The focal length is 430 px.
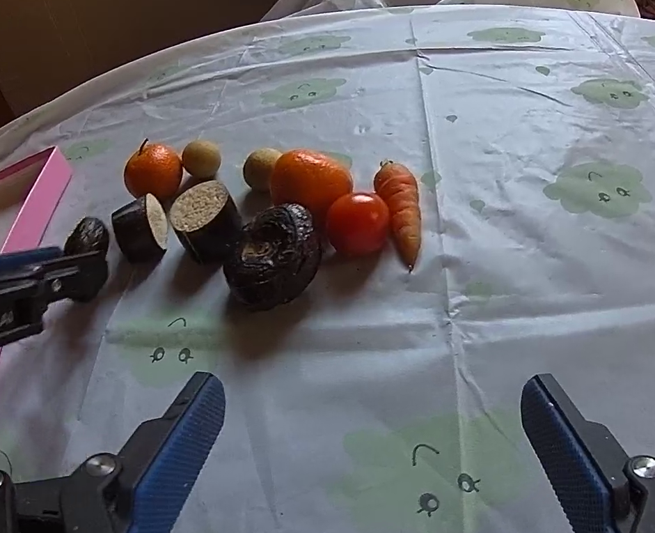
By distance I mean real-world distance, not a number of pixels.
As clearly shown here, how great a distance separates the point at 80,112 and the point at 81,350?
0.329 metres

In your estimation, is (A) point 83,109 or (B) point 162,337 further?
(A) point 83,109

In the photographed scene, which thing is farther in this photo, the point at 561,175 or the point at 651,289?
the point at 561,175

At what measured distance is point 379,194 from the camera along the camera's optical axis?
7.96 inches

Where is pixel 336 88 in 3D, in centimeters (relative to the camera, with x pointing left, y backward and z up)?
(-0.5, -30.2, 13.3)

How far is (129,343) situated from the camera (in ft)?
0.623

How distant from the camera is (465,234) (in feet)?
0.622

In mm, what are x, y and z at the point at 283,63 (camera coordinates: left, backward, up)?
(42, -349, 179)

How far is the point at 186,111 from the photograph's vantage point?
13.20 inches

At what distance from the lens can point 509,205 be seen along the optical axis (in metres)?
0.196

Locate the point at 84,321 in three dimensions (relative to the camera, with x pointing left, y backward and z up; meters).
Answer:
(0.133, -0.206, -0.030)

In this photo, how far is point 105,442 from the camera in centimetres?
15.7

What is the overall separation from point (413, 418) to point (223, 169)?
19.6 centimetres

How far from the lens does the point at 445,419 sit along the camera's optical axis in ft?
0.452

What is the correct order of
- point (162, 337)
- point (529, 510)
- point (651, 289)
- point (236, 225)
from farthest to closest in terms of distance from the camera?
point (236, 225) → point (162, 337) → point (651, 289) → point (529, 510)

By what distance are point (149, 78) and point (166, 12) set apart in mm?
954

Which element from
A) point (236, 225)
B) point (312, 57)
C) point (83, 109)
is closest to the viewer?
point (236, 225)

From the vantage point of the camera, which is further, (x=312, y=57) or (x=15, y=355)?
(x=312, y=57)

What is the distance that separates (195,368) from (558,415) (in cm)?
14.2

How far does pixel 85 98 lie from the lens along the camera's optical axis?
16.04 inches

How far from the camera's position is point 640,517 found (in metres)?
0.050

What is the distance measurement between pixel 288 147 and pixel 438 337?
0.537ft

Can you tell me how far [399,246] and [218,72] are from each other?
11.33 inches
